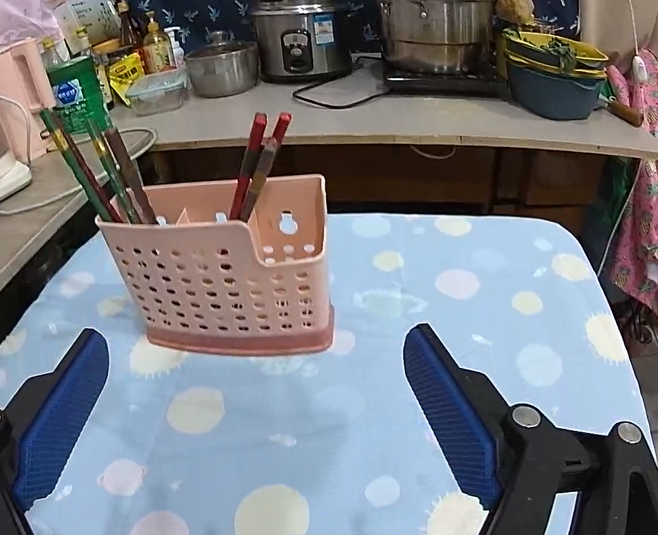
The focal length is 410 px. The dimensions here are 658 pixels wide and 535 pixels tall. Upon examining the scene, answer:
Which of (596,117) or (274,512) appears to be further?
(596,117)

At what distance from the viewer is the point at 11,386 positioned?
1.066ft

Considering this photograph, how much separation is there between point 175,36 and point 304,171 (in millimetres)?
773

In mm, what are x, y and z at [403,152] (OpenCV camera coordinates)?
(150, -219, 771)

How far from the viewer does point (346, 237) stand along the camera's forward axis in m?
0.502

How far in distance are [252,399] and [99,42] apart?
1.179 meters

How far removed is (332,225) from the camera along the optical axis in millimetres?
524

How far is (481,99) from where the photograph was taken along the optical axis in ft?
2.601

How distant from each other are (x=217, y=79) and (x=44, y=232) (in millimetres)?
597

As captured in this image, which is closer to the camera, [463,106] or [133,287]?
[133,287]

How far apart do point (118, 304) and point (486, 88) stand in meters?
0.809

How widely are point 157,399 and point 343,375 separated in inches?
6.50

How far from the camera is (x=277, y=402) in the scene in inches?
12.96

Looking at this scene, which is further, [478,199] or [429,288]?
[478,199]

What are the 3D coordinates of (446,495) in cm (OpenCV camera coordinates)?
(9.0, 16.4, 25.6)

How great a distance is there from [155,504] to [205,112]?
78.0 centimetres

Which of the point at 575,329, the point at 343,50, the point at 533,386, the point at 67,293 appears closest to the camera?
the point at 533,386

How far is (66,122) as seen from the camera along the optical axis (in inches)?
27.98

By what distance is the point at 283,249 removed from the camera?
37.0 centimetres

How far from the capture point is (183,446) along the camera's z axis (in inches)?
11.61

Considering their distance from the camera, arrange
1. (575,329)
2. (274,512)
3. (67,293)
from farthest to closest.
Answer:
(67,293) > (575,329) > (274,512)

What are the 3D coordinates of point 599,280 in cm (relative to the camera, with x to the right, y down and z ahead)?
(69.6, 5.1, 88.4)

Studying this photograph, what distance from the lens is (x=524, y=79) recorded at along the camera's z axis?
696mm
